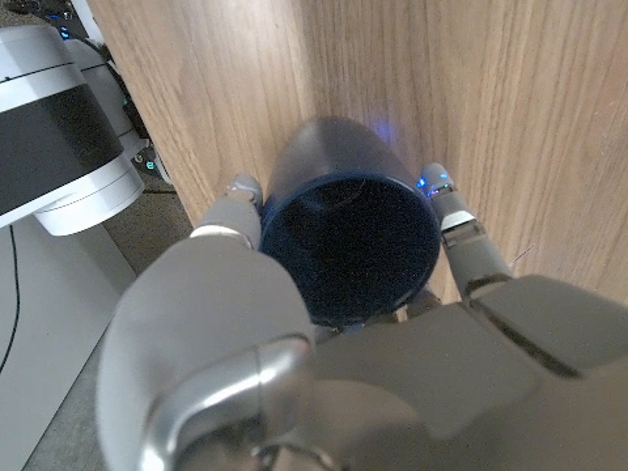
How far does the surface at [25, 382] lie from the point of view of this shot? about 84.3 centimetres
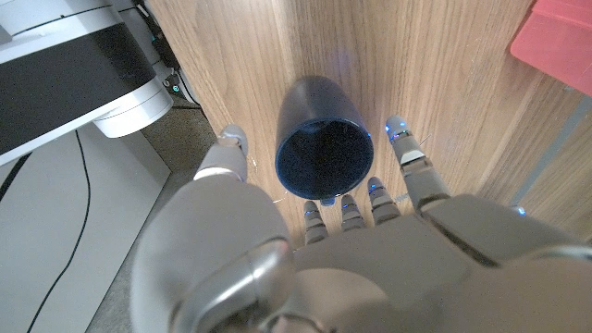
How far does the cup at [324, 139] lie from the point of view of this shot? about 24.9 centimetres
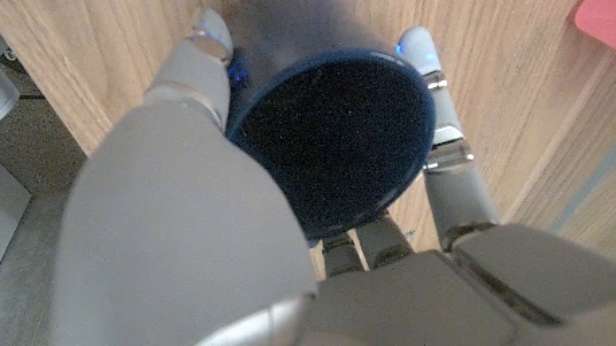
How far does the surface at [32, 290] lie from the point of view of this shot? about 86.9 centimetres
